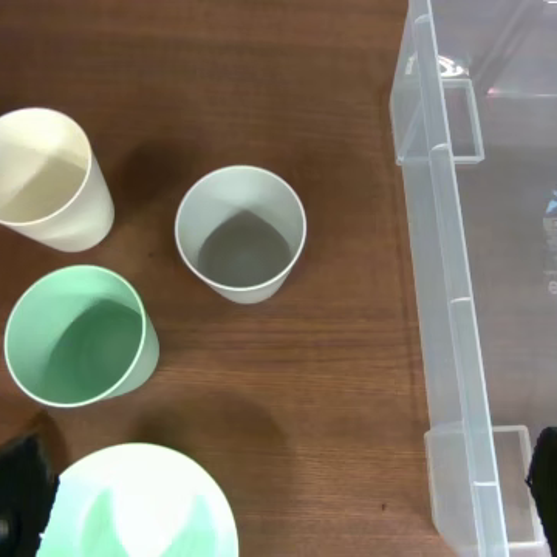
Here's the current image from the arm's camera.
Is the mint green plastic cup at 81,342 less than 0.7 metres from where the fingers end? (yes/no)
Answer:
yes
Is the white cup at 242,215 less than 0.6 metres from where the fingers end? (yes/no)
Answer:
yes
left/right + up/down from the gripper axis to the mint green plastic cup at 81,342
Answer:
0.148 metres left, 0.118 metres down
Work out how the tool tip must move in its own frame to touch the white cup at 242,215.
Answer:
0.039 metres left, 0.044 metres down, 0.269 metres forward
